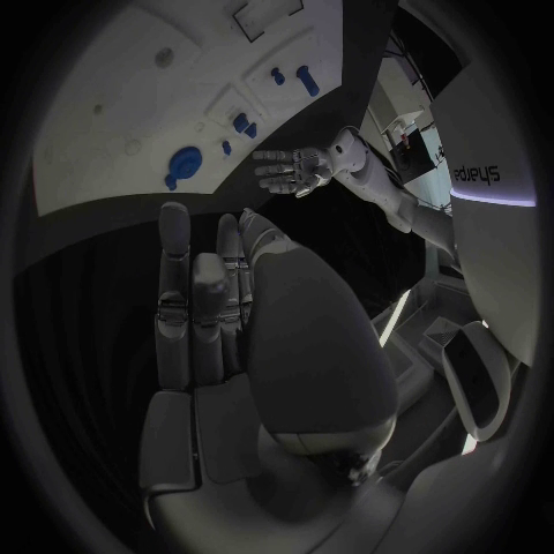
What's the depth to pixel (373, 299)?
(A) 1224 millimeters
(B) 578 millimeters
A

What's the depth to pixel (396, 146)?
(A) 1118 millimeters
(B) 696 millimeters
A

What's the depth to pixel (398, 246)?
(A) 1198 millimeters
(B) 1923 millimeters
A

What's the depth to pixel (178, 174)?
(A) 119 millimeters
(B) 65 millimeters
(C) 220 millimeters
C

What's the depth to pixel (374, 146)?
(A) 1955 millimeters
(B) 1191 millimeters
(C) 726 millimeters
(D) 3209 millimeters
B

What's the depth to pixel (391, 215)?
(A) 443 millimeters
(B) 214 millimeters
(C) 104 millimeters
A

